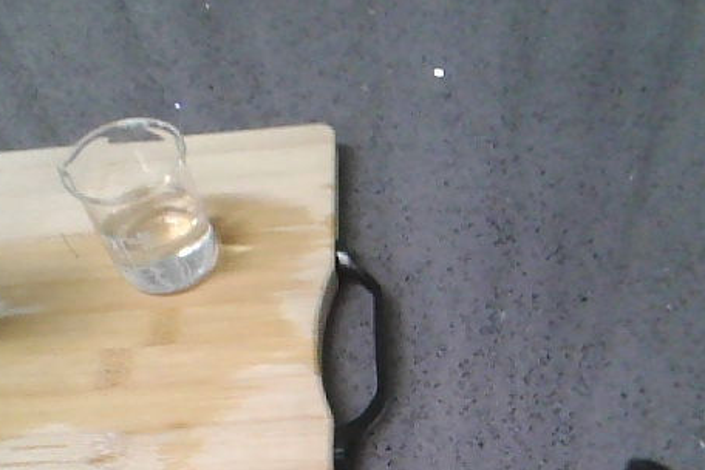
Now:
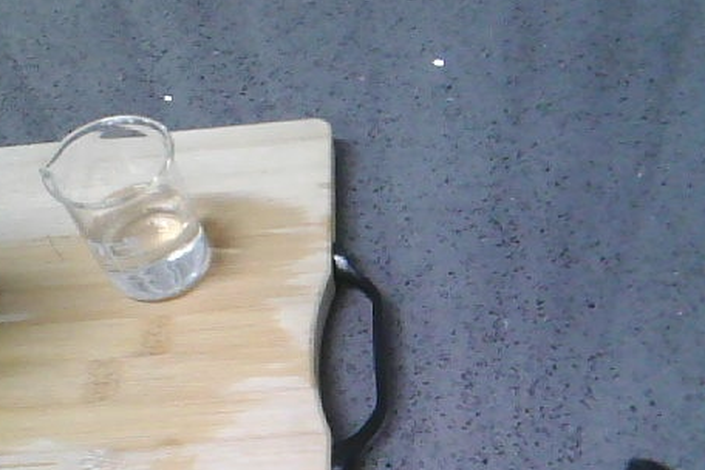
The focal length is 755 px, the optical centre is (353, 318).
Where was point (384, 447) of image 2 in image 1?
[384, 432]
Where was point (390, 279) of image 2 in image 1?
[390, 274]
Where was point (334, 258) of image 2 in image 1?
[337, 255]
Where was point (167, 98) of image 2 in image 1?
[177, 105]
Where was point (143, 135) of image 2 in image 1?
[156, 137]
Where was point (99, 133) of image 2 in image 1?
[114, 136]
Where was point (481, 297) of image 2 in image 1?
[478, 292]
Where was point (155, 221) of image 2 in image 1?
[166, 219]
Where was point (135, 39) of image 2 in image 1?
[146, 50]
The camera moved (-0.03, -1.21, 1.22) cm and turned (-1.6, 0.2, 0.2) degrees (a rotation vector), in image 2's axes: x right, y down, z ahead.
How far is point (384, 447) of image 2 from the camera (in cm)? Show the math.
In image 1: (384, 432)
Lens distortion: small
Without the rotation = (384, 432) rotated by (1.6, -0.2, -0.2) degrees = (382, 410)
Shift in y = 410 - 447 = -37 px
Pixels from centre = 410 - 318 = 92 px
Depth = (focal length * move down - pixels from centre * move ahead) / shift = (755 * (-1.21) - 92 * 1.22) / (-37) = (-913.55 - 112.24) / (-37) = -1025.79 / (-37) = 27.7 cm
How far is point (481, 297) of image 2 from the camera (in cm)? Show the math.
In image 1: (478, 292)
Lens distortion: small
Without the rotation = (478, 292) rotated by (1.6, -0.2, -0.2) degrees = (475, 270)
Shift in y = 270 - 297 = -27 px
Pixels from centre = 270 - 318 = -48 px
Depth = (focal length * move down - pixels from centre * move ahead) / shift = (755 * (-1.21) - (-48) * 1.22) / (-27) = (-913.55 - (-58.56)) / (-27) = -854.99 / (-27) = 31.7 cm
